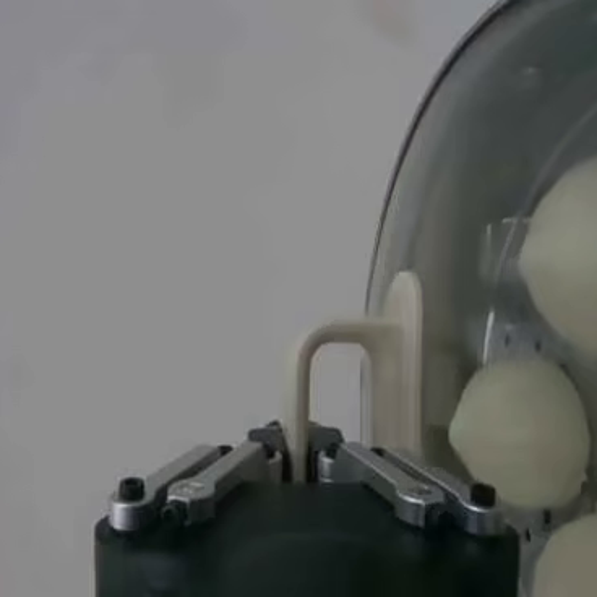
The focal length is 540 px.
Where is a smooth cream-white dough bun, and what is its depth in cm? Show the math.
Position in the image: (519, 433)
Endpoints: (519, 360), (519, 505)
Span in the image = 505 - 360 = 145 px
Real span ~ 7.1 cm
Depth = focal length * real span / span in the image = 540 * 7.1 / 145 = 26.4 cm
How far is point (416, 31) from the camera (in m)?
0.510
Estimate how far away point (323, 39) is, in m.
0.502
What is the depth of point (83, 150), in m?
0.485
